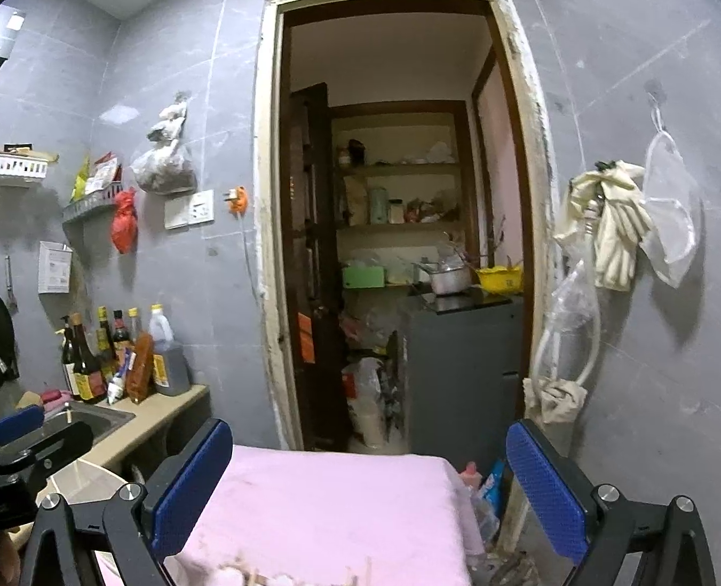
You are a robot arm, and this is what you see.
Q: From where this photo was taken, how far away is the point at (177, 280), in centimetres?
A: 84.3 centimetres
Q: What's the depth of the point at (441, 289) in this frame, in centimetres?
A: 144.9 centimetres
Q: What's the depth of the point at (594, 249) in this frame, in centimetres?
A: 54.7 centimetres
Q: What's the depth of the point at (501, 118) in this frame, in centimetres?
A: 131.8 centimetres
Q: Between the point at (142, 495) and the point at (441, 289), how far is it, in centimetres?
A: 145.5 centimetres
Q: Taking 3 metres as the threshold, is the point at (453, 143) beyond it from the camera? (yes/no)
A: No
